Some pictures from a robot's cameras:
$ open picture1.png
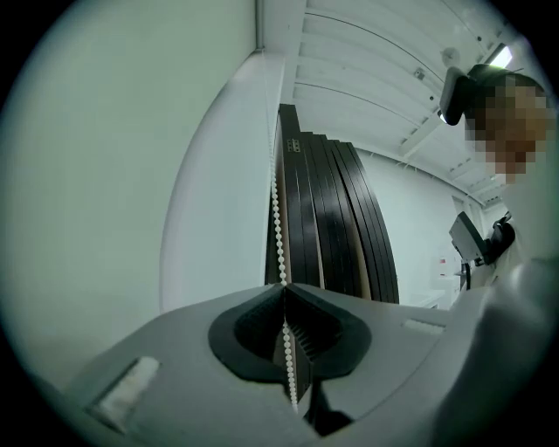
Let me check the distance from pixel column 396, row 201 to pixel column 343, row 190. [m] roughly 1.796 m
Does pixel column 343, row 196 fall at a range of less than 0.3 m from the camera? nope
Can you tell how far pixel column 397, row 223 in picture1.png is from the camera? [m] roughly 1.439 m
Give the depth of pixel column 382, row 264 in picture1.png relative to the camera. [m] roughly 0.384 m
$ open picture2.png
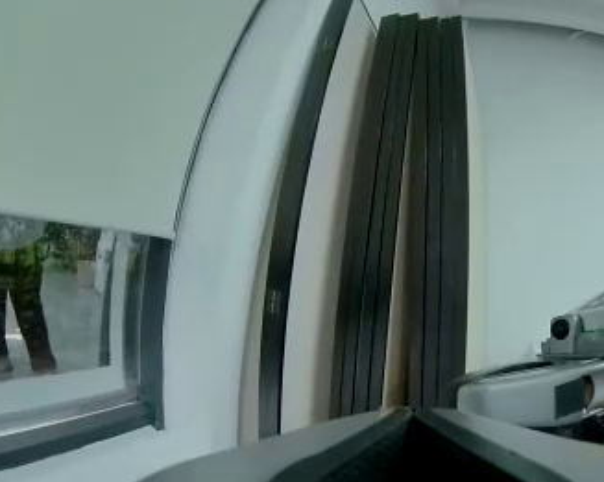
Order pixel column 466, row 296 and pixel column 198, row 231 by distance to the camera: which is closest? pixel column 466, row 296
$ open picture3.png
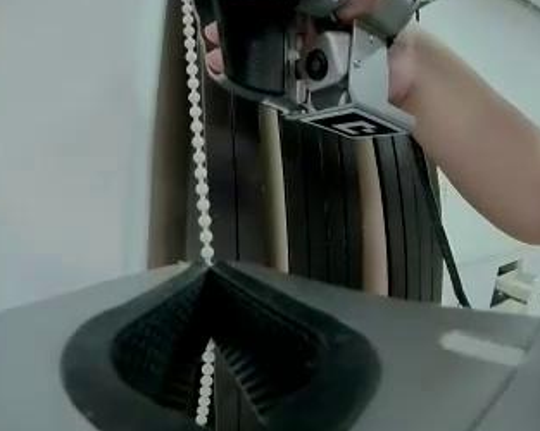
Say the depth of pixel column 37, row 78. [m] roughly 0.179 m
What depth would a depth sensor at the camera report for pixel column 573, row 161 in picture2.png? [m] roughly 0.970 m
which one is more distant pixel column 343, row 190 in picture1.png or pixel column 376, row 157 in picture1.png pixel column 376, row 157 in picture1.png
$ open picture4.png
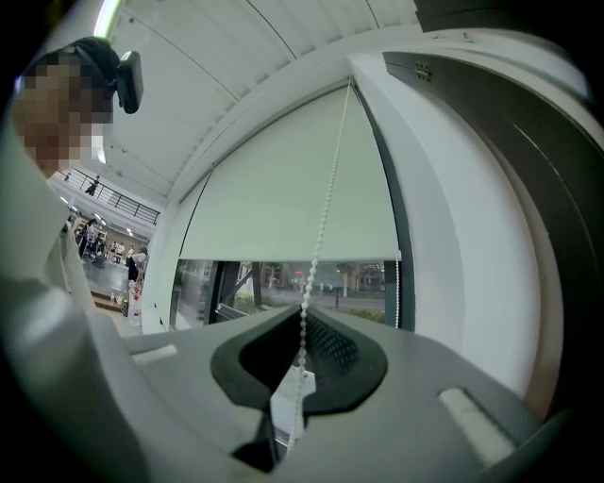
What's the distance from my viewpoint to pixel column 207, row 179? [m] roughly 1.478 m
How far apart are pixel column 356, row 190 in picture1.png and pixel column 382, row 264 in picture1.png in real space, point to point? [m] roughly 0.289 m
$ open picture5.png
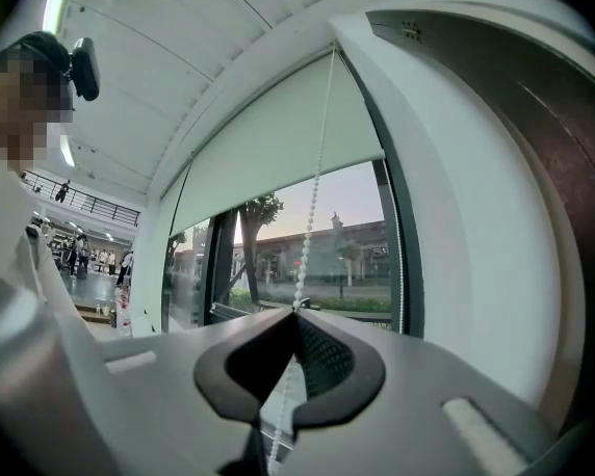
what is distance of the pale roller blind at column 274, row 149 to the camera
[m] roughly 0.596 m
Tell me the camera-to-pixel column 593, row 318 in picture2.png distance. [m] roughly 0.120 m
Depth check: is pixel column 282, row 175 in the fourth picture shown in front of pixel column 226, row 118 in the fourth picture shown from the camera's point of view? yep
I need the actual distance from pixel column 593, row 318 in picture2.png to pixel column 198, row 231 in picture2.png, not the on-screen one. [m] roughly 0.817 m
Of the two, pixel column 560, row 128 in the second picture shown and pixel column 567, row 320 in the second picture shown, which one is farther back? pixel column 560, row 128 in the second picture shown
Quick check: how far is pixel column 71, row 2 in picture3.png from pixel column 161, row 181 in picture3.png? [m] roughly 0.247 m
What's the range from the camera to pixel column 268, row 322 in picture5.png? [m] roughly 0.086 m
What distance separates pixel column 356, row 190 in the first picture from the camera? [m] roughly 0.457 m
